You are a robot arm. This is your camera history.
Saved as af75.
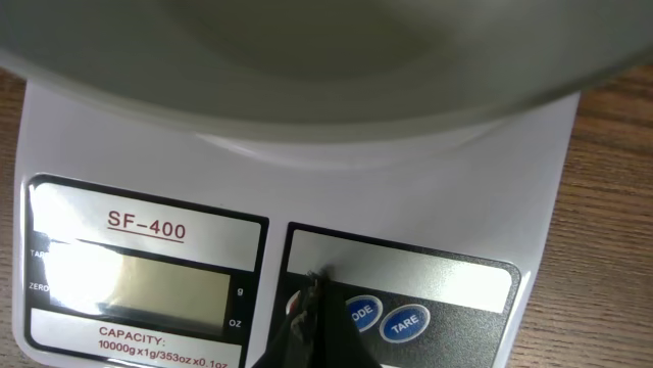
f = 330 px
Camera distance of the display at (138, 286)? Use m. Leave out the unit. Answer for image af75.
0.099

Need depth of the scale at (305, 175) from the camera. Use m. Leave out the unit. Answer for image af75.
0.093

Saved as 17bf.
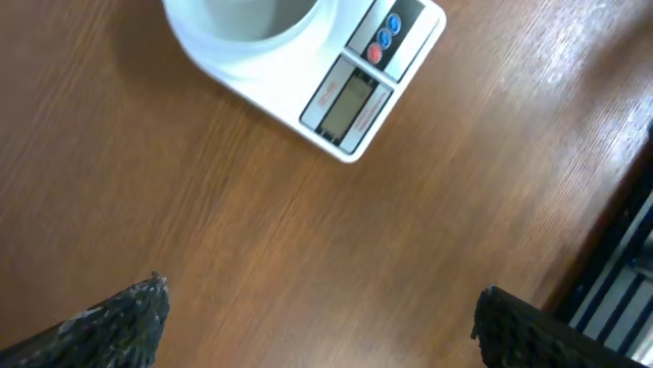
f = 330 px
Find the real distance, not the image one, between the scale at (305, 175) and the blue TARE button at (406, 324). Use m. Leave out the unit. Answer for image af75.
0.054

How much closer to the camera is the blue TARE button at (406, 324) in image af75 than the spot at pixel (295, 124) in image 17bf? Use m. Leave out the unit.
0.183

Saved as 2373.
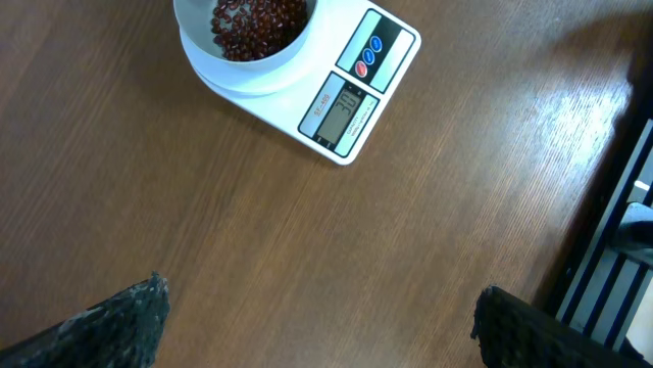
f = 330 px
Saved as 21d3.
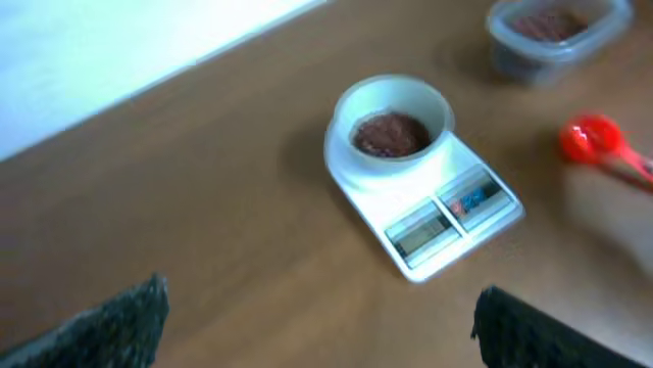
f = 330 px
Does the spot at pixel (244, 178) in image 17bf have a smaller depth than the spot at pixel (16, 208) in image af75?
nope

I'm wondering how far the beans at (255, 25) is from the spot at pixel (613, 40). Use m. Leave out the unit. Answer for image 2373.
0.354

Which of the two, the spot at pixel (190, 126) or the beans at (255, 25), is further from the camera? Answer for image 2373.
spot at pixel (190, 126)

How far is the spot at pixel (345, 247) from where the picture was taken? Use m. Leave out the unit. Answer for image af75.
0.096

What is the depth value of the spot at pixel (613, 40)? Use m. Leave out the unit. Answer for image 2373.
0.330

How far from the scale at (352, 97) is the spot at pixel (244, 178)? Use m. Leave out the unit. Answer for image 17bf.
0.122

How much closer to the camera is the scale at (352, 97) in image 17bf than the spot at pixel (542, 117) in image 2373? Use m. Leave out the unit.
0.045

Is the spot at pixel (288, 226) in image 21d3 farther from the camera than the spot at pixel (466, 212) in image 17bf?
yep

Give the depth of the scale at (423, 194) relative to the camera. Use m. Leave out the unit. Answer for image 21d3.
0.371

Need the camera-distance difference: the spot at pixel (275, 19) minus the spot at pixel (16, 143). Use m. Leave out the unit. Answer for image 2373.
-0.064

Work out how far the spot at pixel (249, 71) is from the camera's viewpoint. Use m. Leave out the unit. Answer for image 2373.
0.290

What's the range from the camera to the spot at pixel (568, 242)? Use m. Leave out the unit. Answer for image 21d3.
0.346

